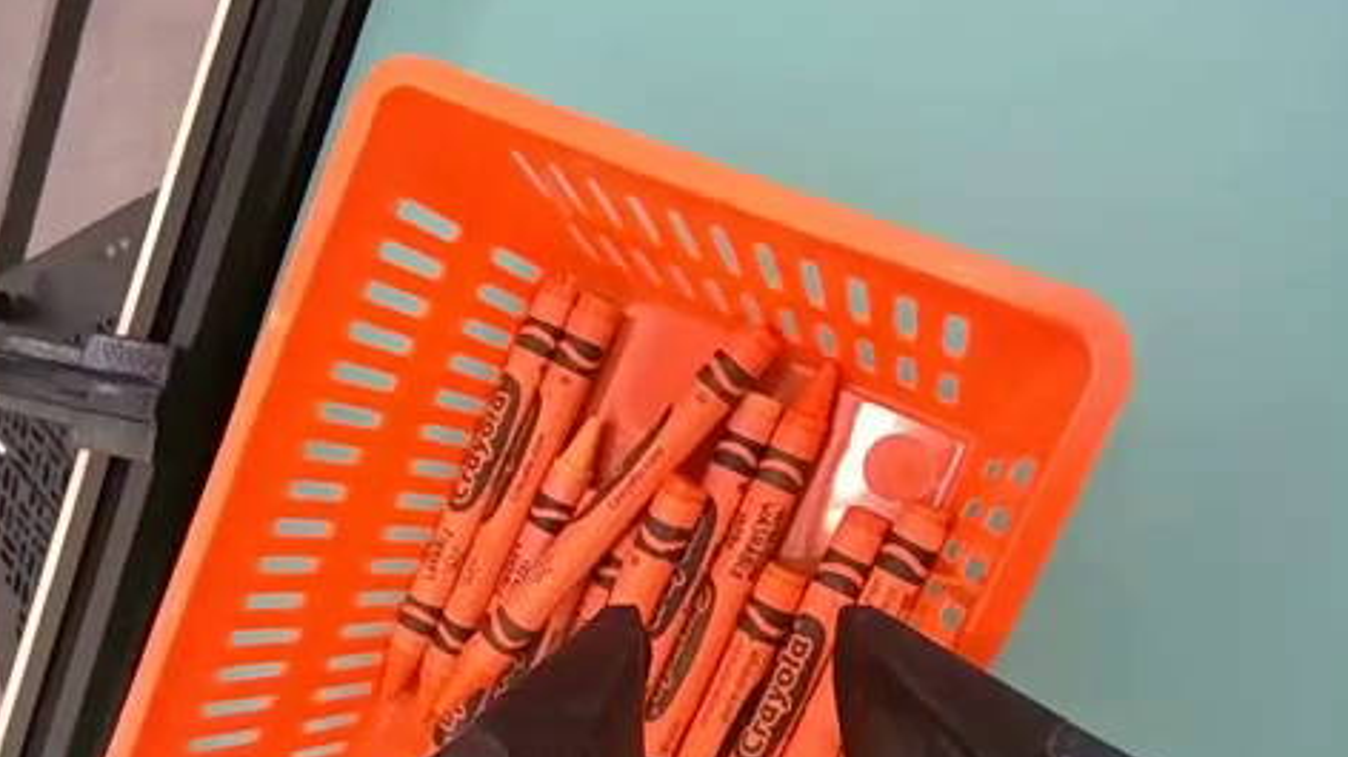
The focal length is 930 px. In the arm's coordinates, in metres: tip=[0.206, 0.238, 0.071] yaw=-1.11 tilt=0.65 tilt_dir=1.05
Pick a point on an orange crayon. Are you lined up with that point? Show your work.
Orange crayon: at (592, 327)
Spot straight below the gripper: (823, 654)
Gap right in the picture ≈ -0.038 m
Gap up in the picture ≈ 0.058 m
Picture right, in the arm's axes = (cos(yaw), sin(yaw)) = (cos(-1.11), sin(-1.11)) = (0.445, -0.896)
Picture up, in the arm's axes = (-sin(yaw), cos(yaw)) = (0.896, 0.445)
Move = gap right × picture right + gap up × picture up = -0.038 × (0.445, -0.896) + 0.058 × (0.896, 0.445) = (0.035, 0.060) m
New position = tip + move = (0.206, 0.238) + (0.035, 0.060) = (0.241, 0.298) m
Length of the move = √(0.035² + 0.060²) = 0.069 m
Lined up (within 0.02 m)? 0.069 ≥ 0.02, so no
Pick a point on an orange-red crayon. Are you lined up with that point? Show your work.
Orange-red crayon: at (738, 364)
Spot straight below the gripper: (823, 654)
Gap right in the picture ≈ -0.010 m
Gap up in the picture ≈ 0.046 m
Picture right, in the arm's axes = (cos(yaw), sin(yaw)) = (cos(-1.11), sin(-1.11)) = (0.445, -0.896)
Picture up, in the arm's axes = (-sin(yaw), cos(yaw)) = (0.896, 0.445)
Move = gap right × picture right + gap up × picture up = -0.010 × (0.445, -0.896) + 0.046 × (0.896, 0.445) = (0.037, 0.029) m
New position = tip + move = (0.206, 0.238) + (0.037, 0.029) = (0.243, 0.267) m
Length of the move = √(0.037² + 0.029²) = 0.047 m
Lined up (within 0.02 m)? 0.047 ≥ 0.02, so no
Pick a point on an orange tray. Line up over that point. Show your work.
Orange tray: at (484, 187)
Spot straight below the gripper: (823, 654)
Gap right in the picture ≈ -0.043 m
Gap up in the picture ≈ 0.073 m
Picture right, in the arm's axes = (cos(yaw), sin(yaw)) = (cos(-1.11), sin(-1.11)) = (0.445, -0.896)
Picture up, in the arm's axes = (-sin(yaw), cos(yaw)) = (0.896, 0.445)
Move = gap right × picture right + gap up × picture up = -0.043 × (0.445, -0.896) + 0.073 × (0.896, 0.445) = (0.046, 0.071) m
New position = tip + move = (0.206, 0.238) + (0.046, 0.071) = (0.252, 0.309) m
Length of the move = √(0.046² + 0.071²) = 0.085 m
Lined up before the move (within 0.02 m)? 0.085 ≥ 0.02, so no
